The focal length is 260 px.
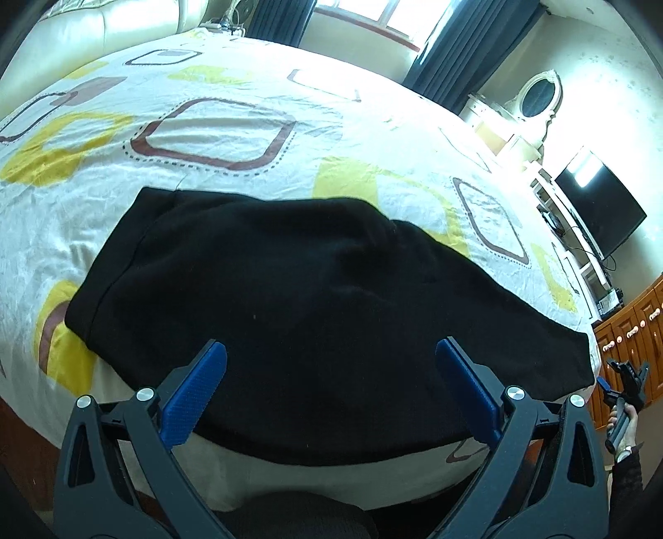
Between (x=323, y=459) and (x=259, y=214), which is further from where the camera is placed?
(x=259, y=214)

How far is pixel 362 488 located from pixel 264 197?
28.4 centimetres

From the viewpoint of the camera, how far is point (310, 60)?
837 mm

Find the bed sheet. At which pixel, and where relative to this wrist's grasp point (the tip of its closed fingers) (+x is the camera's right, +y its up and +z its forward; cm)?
(232,125), offset (-14.6, 24.9, 18.7)

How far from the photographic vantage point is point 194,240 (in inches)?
6.43

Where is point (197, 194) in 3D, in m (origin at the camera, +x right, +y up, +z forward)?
(-0.115, 0.065, 0.194)

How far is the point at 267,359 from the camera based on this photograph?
0.147 meters

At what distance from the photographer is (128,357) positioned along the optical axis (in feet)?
0.365

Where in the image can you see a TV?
(601, 212)

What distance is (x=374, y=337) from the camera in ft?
0.613

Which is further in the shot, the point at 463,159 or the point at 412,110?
the point at 412,110

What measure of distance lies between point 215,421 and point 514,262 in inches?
20.36

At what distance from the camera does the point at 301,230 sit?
0.193m

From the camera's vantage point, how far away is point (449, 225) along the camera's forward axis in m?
0.365

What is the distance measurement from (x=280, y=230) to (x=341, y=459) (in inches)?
6.64

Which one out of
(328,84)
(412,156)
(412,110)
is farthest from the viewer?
(412,110)

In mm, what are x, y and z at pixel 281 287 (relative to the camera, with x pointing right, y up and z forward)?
(-33, -12, 171)

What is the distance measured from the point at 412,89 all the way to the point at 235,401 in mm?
3185

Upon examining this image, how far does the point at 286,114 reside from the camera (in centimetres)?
39.4

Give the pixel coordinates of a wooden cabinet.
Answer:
(630, 332)
